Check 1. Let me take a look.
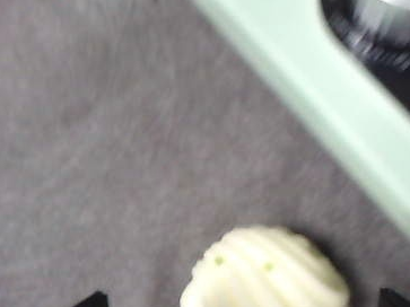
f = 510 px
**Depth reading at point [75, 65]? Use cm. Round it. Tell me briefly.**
It's about 23 centimeters away.

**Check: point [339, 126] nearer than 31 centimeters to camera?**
yes

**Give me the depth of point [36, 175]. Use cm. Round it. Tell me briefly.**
Maybe 21 centimeters.

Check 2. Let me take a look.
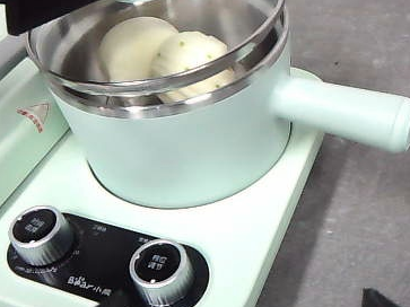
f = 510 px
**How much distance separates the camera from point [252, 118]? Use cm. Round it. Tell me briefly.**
It's 30 centimeters away.

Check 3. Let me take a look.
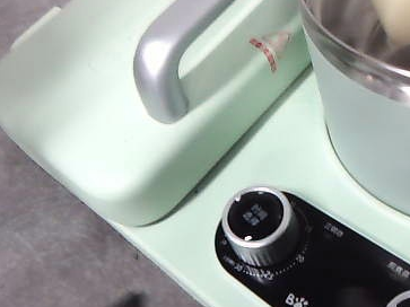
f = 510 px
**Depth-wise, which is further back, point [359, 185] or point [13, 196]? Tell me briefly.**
Point [13, 196] is further.

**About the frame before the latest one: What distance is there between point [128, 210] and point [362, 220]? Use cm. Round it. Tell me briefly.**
~17 centimeters

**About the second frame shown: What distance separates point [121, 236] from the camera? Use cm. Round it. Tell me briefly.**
Close to 33 centimeters.

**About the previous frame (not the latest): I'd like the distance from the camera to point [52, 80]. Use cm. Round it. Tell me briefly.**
It's 30 centimeters away.

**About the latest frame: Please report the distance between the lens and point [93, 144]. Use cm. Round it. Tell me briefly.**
Looks like 27 centimeters.

